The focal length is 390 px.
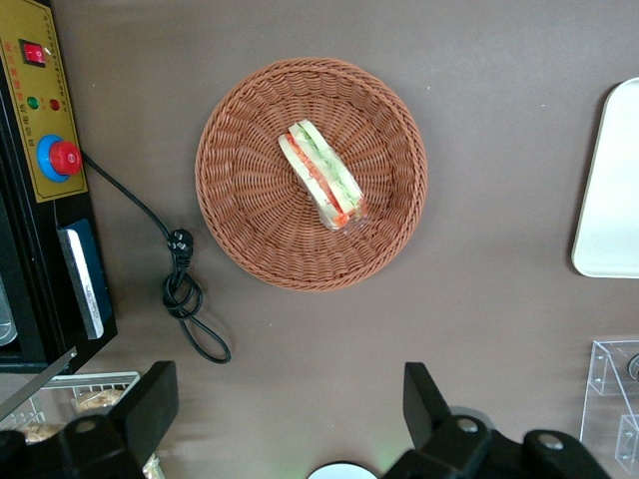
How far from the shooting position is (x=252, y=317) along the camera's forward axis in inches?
23.87

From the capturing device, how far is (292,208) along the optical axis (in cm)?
54.0

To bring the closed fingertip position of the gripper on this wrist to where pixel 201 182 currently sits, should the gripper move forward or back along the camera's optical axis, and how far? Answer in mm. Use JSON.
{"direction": "forward", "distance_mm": 333}

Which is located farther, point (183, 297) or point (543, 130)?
point (183, 297)

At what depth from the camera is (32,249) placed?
44.7 centimetres

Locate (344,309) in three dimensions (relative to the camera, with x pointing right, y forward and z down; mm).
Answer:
(35, 595, 100)

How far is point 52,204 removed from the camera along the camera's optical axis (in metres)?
0.472

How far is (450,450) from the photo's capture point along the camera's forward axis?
94mm

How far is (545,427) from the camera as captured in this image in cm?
63.9

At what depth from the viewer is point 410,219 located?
0.492 meters

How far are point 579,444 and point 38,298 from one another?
0.544 metres

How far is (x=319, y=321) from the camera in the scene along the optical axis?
603 millimetres

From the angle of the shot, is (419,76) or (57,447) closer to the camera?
(57,447)

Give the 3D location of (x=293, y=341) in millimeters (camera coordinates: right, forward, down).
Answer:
(-46, 615, 154)

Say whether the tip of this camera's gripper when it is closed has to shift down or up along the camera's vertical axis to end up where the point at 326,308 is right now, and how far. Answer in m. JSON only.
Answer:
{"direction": "down", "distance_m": 0.046}

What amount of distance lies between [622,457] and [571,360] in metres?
0.138

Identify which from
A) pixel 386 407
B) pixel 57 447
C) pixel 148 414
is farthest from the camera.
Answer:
pixel 386 407

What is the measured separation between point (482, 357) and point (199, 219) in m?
0.485

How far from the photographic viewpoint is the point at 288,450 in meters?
0.678

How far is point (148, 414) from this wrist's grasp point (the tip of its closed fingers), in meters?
0.059

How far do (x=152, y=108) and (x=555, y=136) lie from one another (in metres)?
0.543

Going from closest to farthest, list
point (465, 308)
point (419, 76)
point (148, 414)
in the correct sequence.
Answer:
point (148, 414) < point (419, 76) < point (465, 308)

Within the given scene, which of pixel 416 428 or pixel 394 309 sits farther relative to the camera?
pixel 394 309

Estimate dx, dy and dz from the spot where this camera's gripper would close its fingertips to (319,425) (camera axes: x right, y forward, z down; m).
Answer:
(0.007, 0.496, 0.257)

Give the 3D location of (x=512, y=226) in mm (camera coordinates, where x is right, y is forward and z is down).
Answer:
(270, 547, -27)

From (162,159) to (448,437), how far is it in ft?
1.770

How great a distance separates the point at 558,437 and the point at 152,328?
2.054 ft
